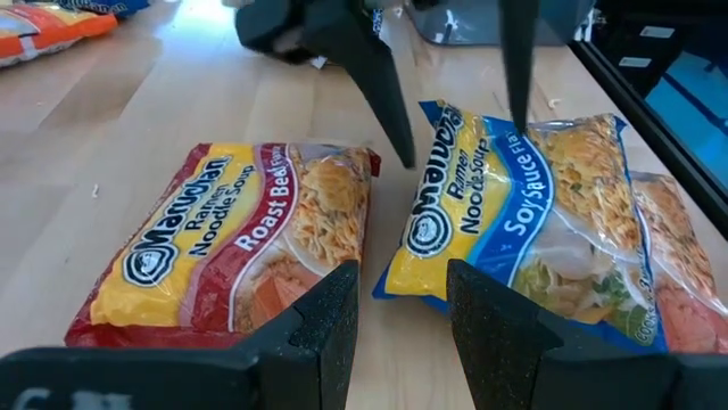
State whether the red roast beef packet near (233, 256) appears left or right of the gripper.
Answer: left
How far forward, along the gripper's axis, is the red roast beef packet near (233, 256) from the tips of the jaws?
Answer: ~4.6 cm
